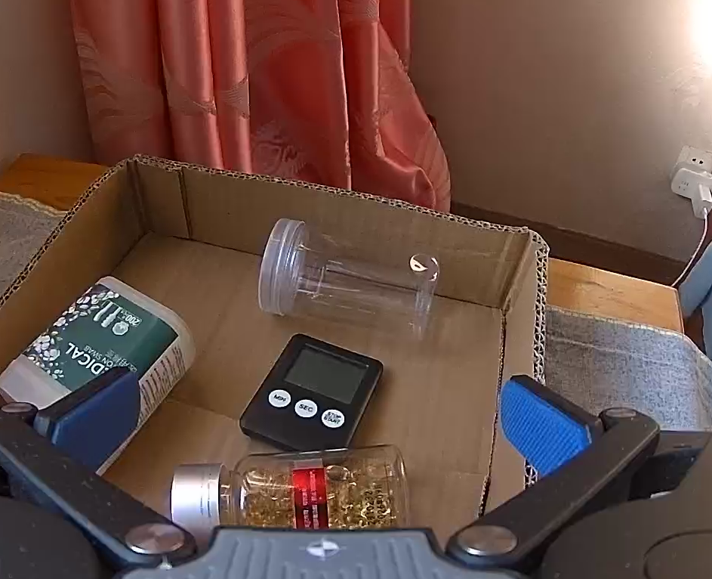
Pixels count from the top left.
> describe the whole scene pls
An open cardboard box sits on a wooden surface partly covered by grey cloth, with a shiny coral-pink curtain and a plain wall behind it. Inside are a green and white cotton swab container, a clear jar on its side, a black timer with three white buttons, and a silver-capped bottle with a red label and golden contents. A gripper with blue pads is open in the foreground, and a charger is plugged into a wall outlet on the right.
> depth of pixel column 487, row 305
340 mm
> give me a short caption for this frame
An open gripper over a cardboard box holding a few household items.
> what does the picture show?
A wrist-camera view of a gripper above an open cardboard box containing a cotton swab container, a clear empty jar, a black digital timer and a clear bottle with golden contents.
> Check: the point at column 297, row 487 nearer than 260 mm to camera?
yes
